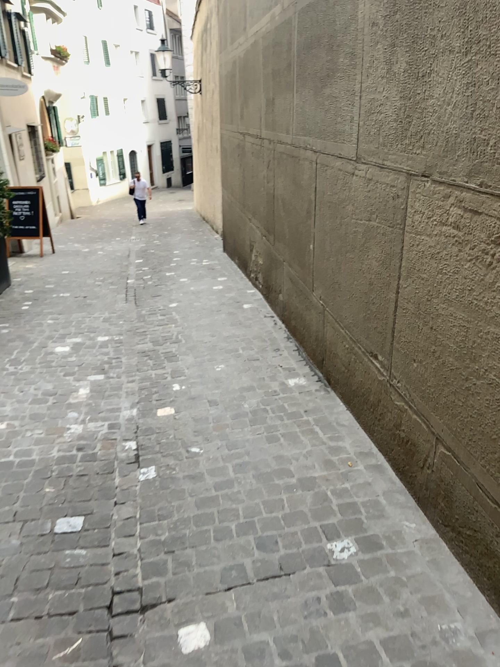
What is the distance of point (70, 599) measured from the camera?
1.93 m

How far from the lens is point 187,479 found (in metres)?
2.59

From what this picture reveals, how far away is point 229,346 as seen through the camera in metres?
4.30

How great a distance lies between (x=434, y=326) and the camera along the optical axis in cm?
200

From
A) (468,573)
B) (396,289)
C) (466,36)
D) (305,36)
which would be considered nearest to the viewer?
(466,36)

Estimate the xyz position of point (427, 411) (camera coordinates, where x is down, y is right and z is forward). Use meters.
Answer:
(0.32, 0.67, 2.10)

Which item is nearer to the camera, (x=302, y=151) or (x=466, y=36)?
(x=466, y=36)

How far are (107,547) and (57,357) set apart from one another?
91.1 inches

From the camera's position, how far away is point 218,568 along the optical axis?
2.02m

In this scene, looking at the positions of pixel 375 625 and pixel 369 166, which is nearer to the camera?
pixel 375 625

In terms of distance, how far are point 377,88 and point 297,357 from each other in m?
2.05

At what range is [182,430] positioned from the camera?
10.1 ft

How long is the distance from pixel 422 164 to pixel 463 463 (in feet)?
3.50

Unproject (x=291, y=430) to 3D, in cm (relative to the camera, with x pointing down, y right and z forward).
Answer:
(55, 23, 296)

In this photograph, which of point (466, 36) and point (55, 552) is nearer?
point (466, 36)

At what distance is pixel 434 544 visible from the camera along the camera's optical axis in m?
2.06

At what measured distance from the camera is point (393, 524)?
2174 millimetres

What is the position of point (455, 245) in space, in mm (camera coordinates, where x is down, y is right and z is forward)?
(-265, 674, 1819)

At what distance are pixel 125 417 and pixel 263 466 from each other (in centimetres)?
102

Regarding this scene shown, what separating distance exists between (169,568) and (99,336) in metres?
2.90

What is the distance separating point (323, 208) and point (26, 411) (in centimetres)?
214

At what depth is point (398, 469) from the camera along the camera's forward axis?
97.3 inches

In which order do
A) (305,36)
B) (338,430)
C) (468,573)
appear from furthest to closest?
1. (305,36)
2. (338,430)
3. (468,573)
